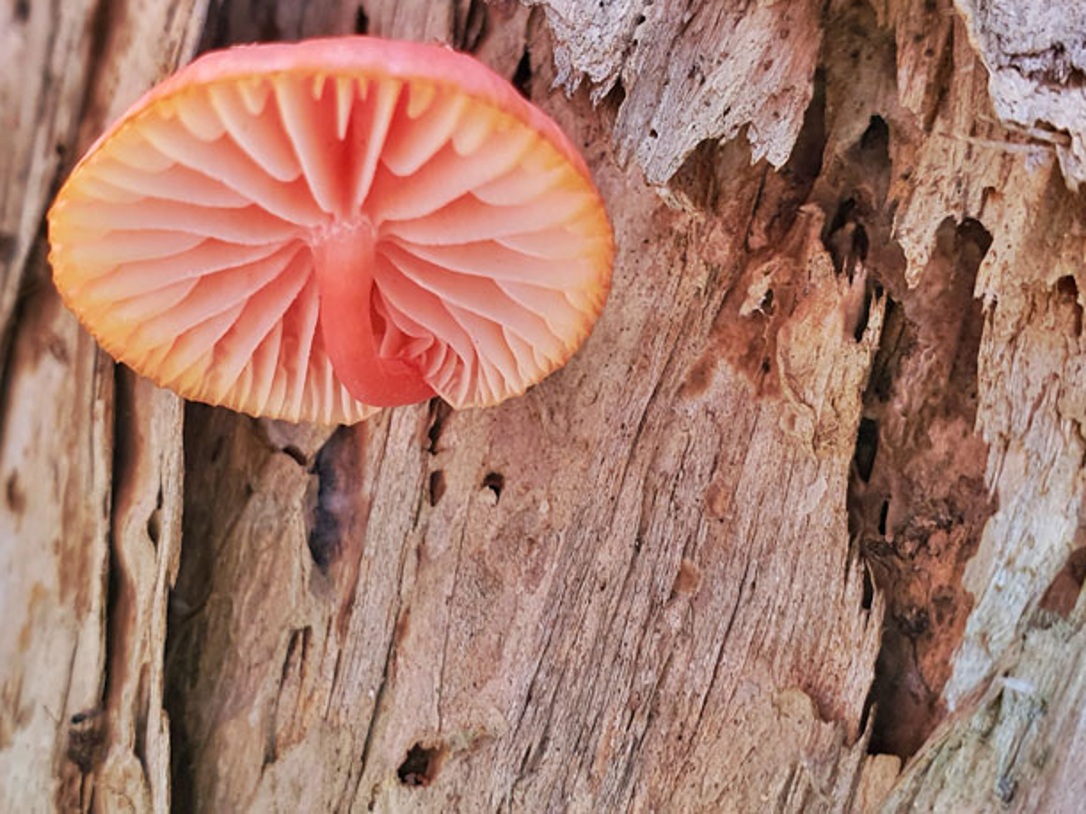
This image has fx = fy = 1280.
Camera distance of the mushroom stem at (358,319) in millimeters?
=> 50
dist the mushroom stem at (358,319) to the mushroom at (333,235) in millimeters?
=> 3
